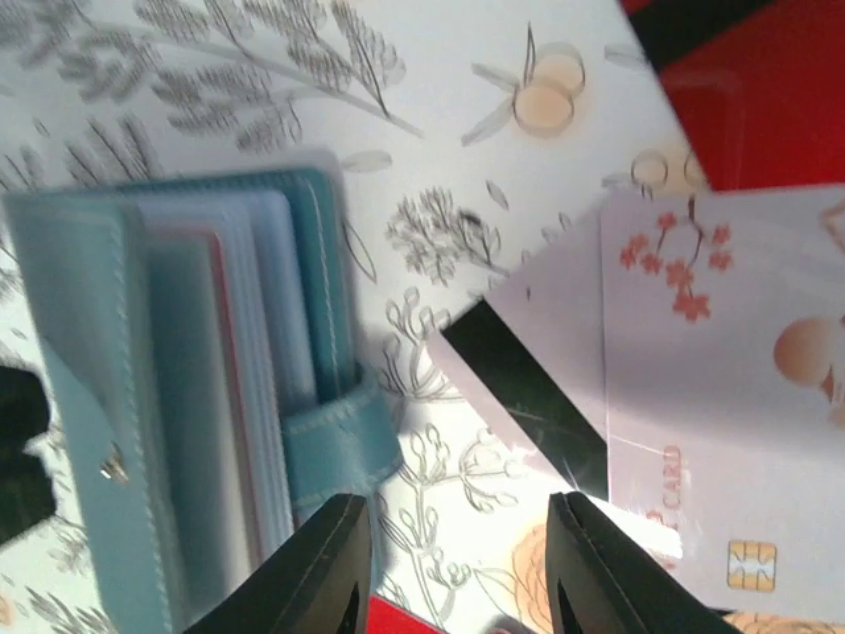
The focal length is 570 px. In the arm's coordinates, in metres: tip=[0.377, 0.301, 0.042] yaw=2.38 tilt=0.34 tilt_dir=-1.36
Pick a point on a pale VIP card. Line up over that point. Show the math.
Pale VIP card: at (771, 289)
Spot straight below the gripper: (507, 443)
Gap right in the picture ≈ 0.048 m
Gap up in the picture ≈ 0.036 m
Picture right, in the arm's axes = (cos(yaw), sin(yaw)) = (cos(2.38), sin(2.38)) = (-0.724, 0.690)
Picture up, in the arm's axes = (-sin(yaw), cos(yaw)) = (-0.690, -0.724)
Move = gap right × picture right + gap up × picture up = 0.048 × (-0.724, 0.690) + 0.036 × (-0.690, -0.724) = (-0.060, 0.007) m
New position = tip + move = (0.377, 0.301) + (-0.060, 0.007) = (0.317, 0.308) m
Distance to move = √((-0.060)² + 0.007²) = 0.060 m
Lined up to begin with (within 0.02 m)? 0.060 ≥ 0.02, so no
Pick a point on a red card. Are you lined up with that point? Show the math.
Red card: at (815, 102)
Spot straight below the gripper: (507, 443)
Gap right in the picture ≈ 0.050 m
Gap up in the picture ≈ 0.067 m
Picture right, in the arm's axes = (cos(yaw), sin(yaw)) = (cos(2.38), sin(2.38)) = (-0.724, 0.690)
Picture up, in the arm's axes = (-sin(yaw), cos(yaw)) = (-0.690, -0.724)
Move = gap right × picture right + gap up × picture up = 0.050 × (-0.724, 0.690) + 0.067 × (-0.690, -0.724) = (-0.082, -0.014) m
New position = tip + move = (0.377, 0.301) + (-0.082, -0.014) = (0.295, 0.287) m
Distance to move = √((-0.082)² + (-0.014)²) = 0.083 m
Lined up (within 0.02 m)? 0.083 ≥ 0.02, so no
